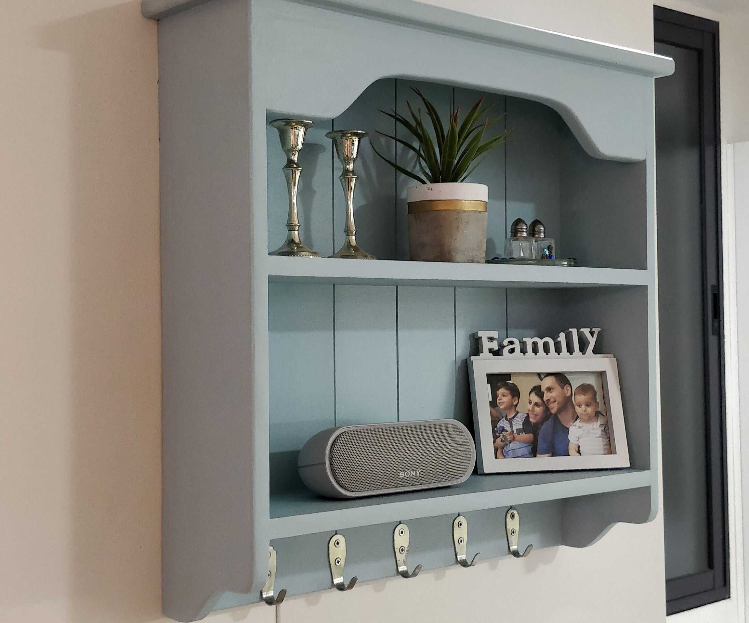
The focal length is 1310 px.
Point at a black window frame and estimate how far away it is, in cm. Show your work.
Position in the image: (711, 307)
Opposite edges: (698, 19), (711, 599)
Apparent size = sqrt((711 - 698)^2 + (599 - 19)^2) = 580 px
Real size ≈ 105.2 cm
Depth = focal length * real size / apparent size = 1310 * 105.2 / 580 = 237.6 cm
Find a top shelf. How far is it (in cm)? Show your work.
Position in the image: (442, 273)
Opposite edges: (266, 270), (649, 279)
Apparent size = sqrt((649 - 266)^2 + (279 - 270)^2) = 383 px
Real size ≈ 44.5 cm
Depth = focal length * real size / apparent size = 1310 * 44.5 / 383 = 152.2 cm
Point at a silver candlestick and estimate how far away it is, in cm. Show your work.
Position in the image: (291, 174)
Opposite edges: (290, 119), (294, 255)
Apparent size = sqrt((294 - 290)^2 + (255 - 119)^2) = 136 px
Real size ≈ 15.8 cm
Depth = focal length * real size / apparent size = 1310 * 15.8 / 136 = 152.2 cm
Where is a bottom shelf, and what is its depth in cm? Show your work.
Position in the image: (438, 501)
Opposite edges: (270, 519), (651, 477)
Apparent size = sqrt((651 - 270)^2 + (519 - 477)^2) = 383 px
Real size ≈ 44.8 cm
Depth = focal length * real size / apparent size = 1310 * 44.8 / 383 = 153.2 cm
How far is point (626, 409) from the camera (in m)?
1.74
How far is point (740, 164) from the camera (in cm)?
239.0
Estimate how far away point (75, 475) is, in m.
1.43
